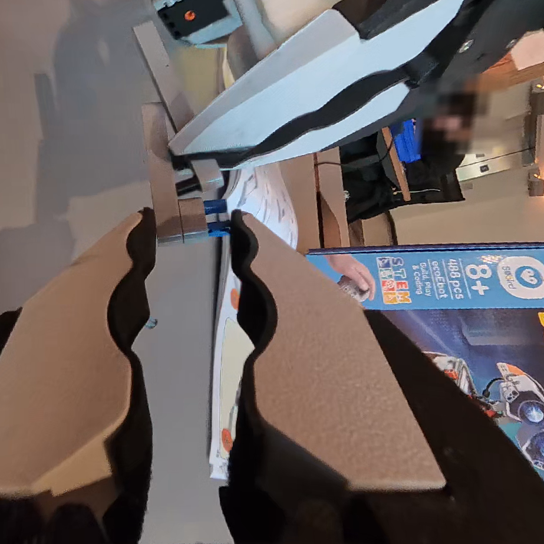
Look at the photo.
Measured from the camera, the surface at [409, 251] sits behind the surface at [356, 366] by thirty-nine centimetres.
For the surface at [180, 285] versus the surface at [16, 98], closer to the camera is the surface at [16, 98].
In this photo, of the surface at [115, 481] and the surface at [56, 86], the one closer to the camera is the surface at [115, 481].
